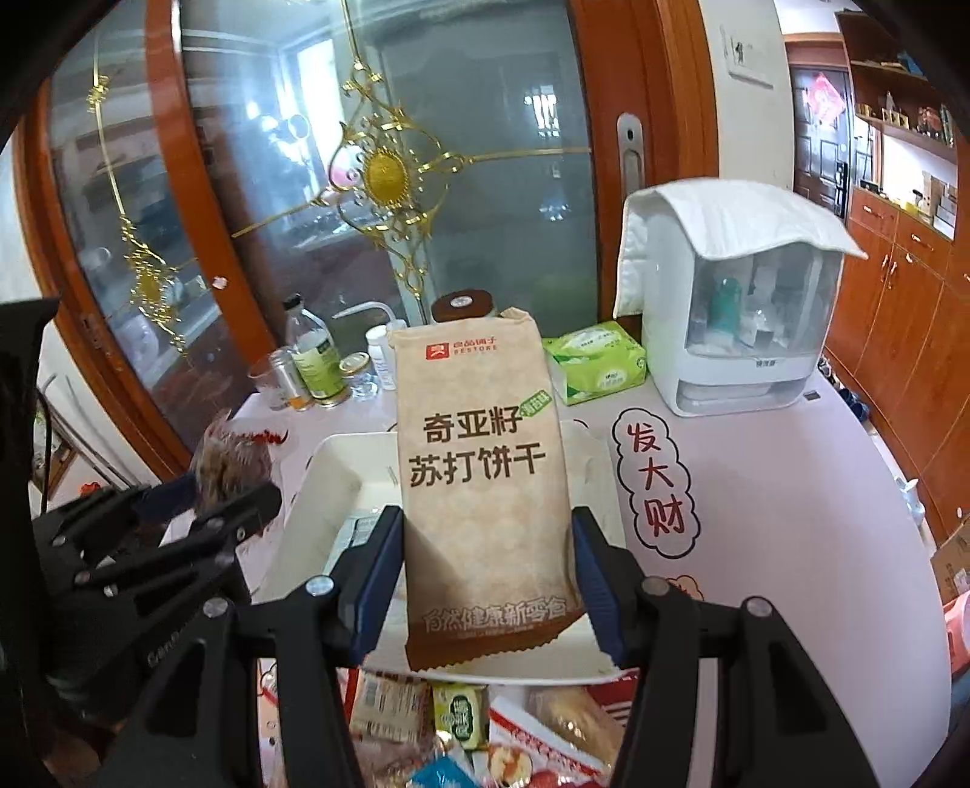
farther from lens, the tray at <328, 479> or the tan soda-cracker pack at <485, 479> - The tray.
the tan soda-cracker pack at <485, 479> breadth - 5 centimetres.
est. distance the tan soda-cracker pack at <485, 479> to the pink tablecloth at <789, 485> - 44 centimetres.
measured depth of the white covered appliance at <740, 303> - 36 centimetres.
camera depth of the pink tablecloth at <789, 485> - 34 centimetres.
